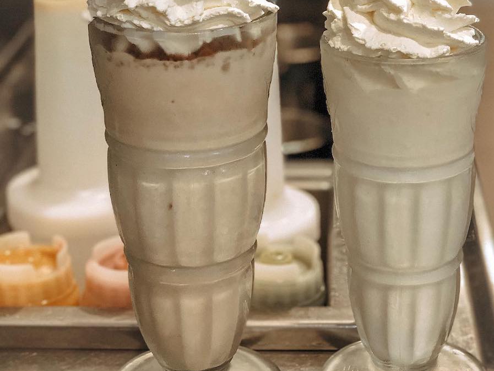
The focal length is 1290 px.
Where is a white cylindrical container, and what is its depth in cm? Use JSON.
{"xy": [64, 137], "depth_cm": 84.4}
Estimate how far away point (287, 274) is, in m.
0.797
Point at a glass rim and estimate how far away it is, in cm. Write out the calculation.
Location: (176, 32)
Edges: (90, 24), (277, 16)
Size in the image = √((277 - 90)² + (24 - 16)²) = 187 px
True size ≈ 8.9 cm
Distance from the camera = focal length · true size / size in the image = 1290 · 8.9 / 187 = 61.4 cm
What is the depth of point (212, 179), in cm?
63.3
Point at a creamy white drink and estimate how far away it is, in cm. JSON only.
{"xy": [182, 117], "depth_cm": 61.7}
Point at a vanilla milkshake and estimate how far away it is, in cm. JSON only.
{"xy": [403, 143], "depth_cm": 62.8}
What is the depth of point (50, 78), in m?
0.833
